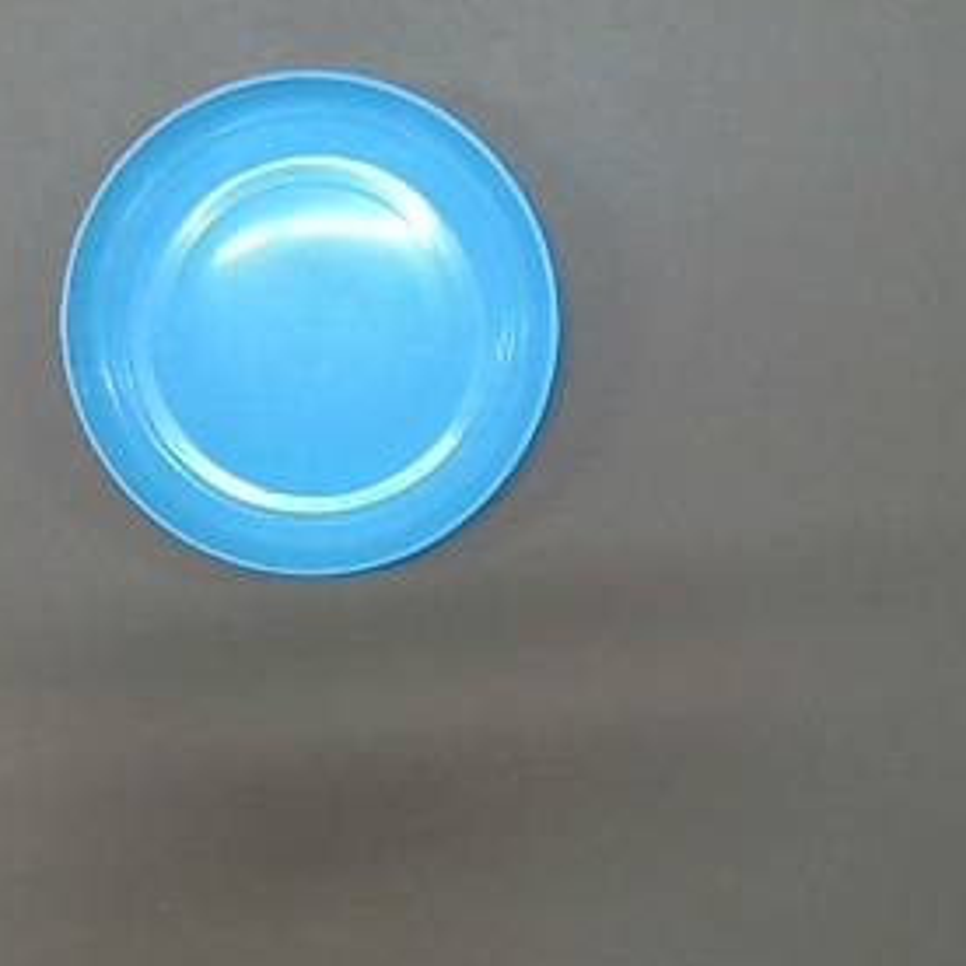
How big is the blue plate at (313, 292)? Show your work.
Physical size ≈ 19.7 cm
Edge pixels: (311, 75), (311, 575)
Apparent size = 575 - 75 = 500 px
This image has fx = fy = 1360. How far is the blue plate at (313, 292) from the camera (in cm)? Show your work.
Distance from the camera = focal length * physical size / apparent size = 1360 * 19.7 / 500 = 53.6 cm
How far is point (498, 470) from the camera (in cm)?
54.2
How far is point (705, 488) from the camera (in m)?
0.56
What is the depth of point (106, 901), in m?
0.61
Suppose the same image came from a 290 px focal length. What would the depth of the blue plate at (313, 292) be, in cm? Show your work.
Distance from the camera = focal length * physical size / apparent size = 290 * 19.7 / 500 = 11.4 cm
